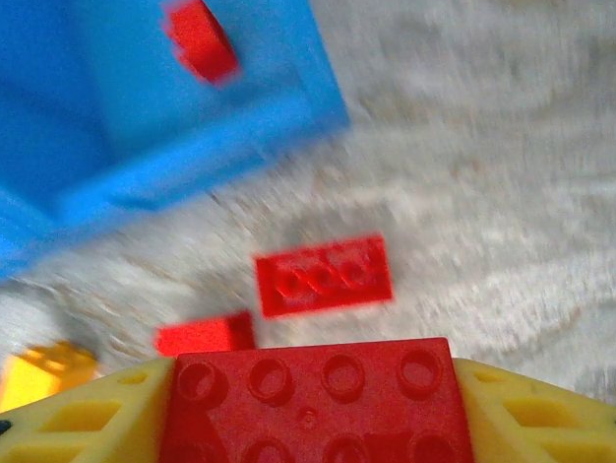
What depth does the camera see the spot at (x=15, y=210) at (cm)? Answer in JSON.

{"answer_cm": 16.6}

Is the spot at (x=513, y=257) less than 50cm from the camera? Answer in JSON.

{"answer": true}

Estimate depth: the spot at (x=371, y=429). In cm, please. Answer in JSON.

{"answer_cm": 7.2}

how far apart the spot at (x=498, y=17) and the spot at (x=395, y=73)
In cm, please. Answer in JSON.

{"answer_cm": 5.7}

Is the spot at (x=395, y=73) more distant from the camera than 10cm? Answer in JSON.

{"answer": true}

